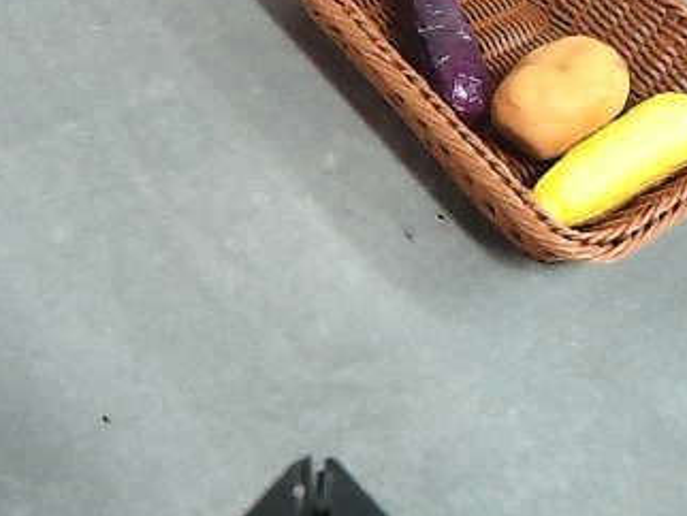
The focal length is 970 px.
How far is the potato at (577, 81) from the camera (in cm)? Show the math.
Actual size ≈ 7.6 cm
Edges: (505, 131), (619, 53)
Size in the image = √((619 - 505)² + (131 - 53)²) = 138 px
Depth = focal length × actual size / size in the image = 970 × 7.6 / 138 = 53.4 cm
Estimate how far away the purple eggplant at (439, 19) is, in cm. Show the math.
Actual size ≈ 3.2 cm
Edges: (409, 33), (462, 10)
Size in the image = √((462 - 409)² + (33 - 10)²) = 58 px
Depth = focal length × actual size / size in the image = 970 × 3.2 / 58 = 53.5 cm
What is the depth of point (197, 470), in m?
0.442
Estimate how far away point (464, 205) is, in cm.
54.6
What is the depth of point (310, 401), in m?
0.469
